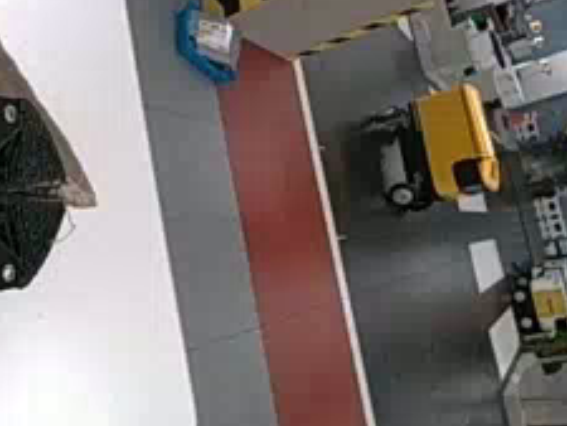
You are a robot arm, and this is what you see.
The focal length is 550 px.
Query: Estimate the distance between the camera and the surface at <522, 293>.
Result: about 8.22 m
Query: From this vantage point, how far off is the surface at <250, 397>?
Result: about 2.00 m
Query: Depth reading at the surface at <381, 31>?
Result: about 5.17 m
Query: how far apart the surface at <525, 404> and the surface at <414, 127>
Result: about 3.85 m
